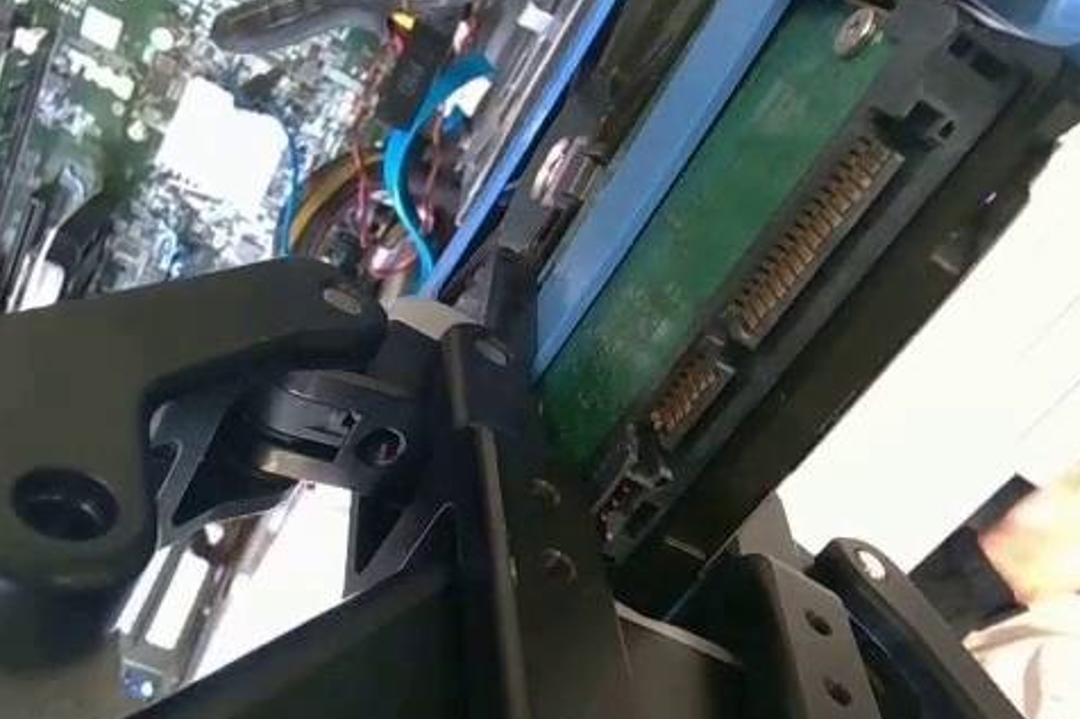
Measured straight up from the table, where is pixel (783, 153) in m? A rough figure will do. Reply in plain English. Pixel (783, 153) is 0.28m above the table.
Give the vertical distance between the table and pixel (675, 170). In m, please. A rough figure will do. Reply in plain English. Relative to the table, the height of pixel (675, 170) is 0.26m.
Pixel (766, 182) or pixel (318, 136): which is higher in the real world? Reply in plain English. Of pixel (766, 182) and pixel (318, 136), pixel (766, 182) is higher.
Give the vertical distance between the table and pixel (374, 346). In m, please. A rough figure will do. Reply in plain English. Pixel (374, 346) is 0.28m above the table.
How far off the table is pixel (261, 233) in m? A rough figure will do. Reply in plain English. Relative to the table, the height of pixel (261, 233) is 0.00m.
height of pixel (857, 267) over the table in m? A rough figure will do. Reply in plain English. Relative to the table, the height of pixel (857, 267) is 0.29m.
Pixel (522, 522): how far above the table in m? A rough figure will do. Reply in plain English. Relative to the table, the height of pixel (522, 522) is 0.31m.
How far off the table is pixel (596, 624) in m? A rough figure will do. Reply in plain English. Measured up from the table, pixel (596, 624) is at 0.32m.
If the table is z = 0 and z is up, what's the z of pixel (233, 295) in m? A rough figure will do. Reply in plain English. Pixel (233, 295) is 0.29m above the table.
